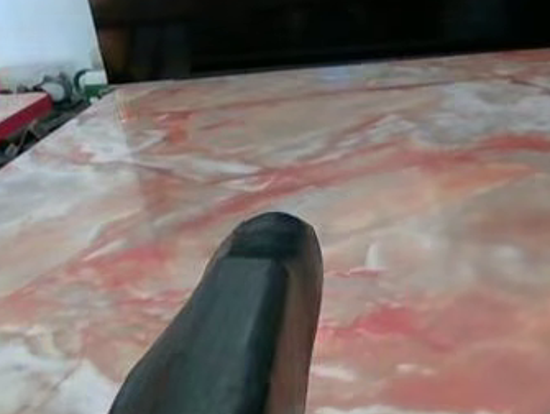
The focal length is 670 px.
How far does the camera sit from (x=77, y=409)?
261 mm

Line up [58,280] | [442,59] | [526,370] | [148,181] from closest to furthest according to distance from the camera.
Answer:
[526,370] → [58,280] → [148,181] → [442,59]

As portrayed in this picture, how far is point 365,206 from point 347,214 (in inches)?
0.56

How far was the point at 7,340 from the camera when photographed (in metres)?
0.317

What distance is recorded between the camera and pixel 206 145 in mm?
561

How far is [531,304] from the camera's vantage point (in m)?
0.277

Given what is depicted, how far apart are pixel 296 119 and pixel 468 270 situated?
31.3cm

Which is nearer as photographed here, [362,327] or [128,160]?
[362,327]

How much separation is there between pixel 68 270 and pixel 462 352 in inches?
9.00

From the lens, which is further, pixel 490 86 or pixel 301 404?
pixel 490 86

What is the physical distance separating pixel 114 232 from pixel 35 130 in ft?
1.576

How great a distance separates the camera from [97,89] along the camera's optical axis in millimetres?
1365

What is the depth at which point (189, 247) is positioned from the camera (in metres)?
0.382

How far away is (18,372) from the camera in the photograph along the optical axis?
291mm

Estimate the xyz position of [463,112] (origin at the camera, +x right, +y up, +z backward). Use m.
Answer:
(0.161, 0.081, -0.547)

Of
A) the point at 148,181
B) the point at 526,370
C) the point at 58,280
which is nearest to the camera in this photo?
the point at 526,370

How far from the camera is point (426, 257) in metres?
0.330

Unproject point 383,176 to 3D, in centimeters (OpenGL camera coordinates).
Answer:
(7.4, 2.1, -43.9)

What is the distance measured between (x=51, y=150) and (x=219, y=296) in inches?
22.82

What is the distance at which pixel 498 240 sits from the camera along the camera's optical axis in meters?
0.334

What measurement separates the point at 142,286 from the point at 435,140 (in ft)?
0.846

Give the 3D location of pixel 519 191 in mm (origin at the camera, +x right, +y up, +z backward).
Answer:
(149, 10, -385)

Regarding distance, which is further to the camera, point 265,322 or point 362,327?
point 362,327
